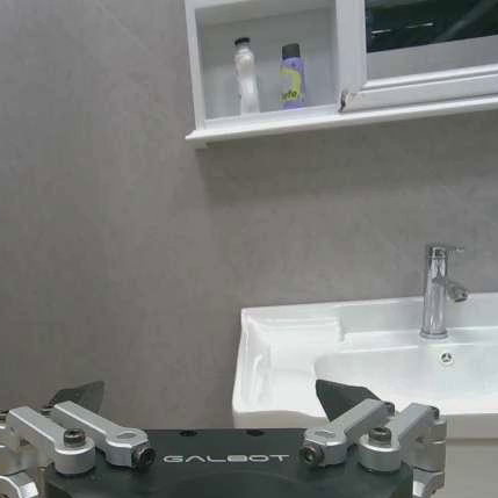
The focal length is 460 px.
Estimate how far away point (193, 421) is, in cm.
105.6
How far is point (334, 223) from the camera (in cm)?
92.8
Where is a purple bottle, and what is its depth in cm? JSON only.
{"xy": [291, 77], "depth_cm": 81.7}
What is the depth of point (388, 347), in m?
0.851
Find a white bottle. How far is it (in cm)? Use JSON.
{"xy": [246, 77], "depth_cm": 83.2}
